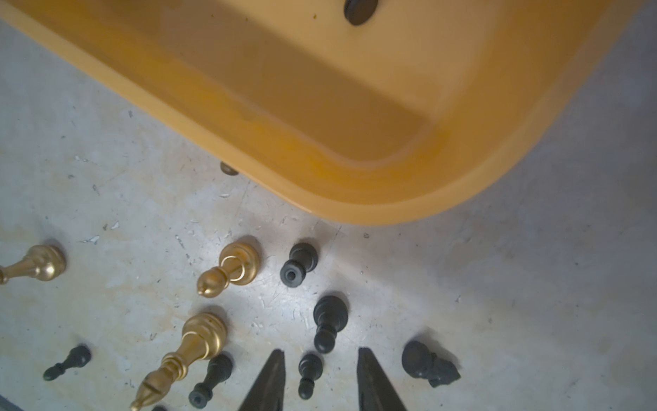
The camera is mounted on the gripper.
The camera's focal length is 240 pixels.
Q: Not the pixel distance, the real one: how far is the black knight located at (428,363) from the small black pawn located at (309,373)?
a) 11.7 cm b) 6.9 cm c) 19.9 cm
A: b
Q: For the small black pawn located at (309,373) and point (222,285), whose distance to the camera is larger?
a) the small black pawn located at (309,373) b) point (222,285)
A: a
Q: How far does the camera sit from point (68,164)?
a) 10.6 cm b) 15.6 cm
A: b
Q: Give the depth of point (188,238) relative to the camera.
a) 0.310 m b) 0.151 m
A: b
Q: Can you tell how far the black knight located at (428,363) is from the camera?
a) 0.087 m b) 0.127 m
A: b
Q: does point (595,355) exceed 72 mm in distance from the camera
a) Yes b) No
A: a
